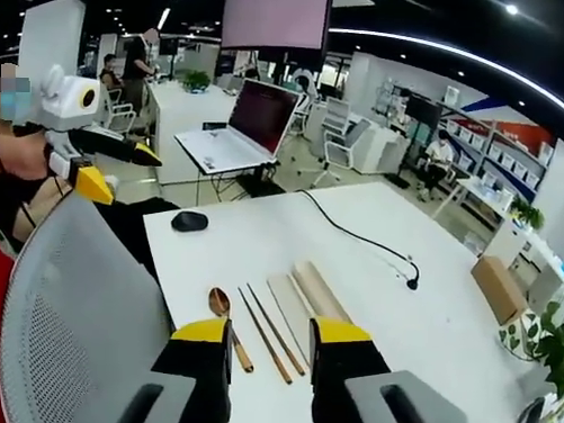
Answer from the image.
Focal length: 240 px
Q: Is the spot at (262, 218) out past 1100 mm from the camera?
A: no
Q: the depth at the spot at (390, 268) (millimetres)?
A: 650
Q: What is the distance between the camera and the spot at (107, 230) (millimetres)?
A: 304
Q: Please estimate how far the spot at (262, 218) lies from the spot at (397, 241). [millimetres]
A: 492
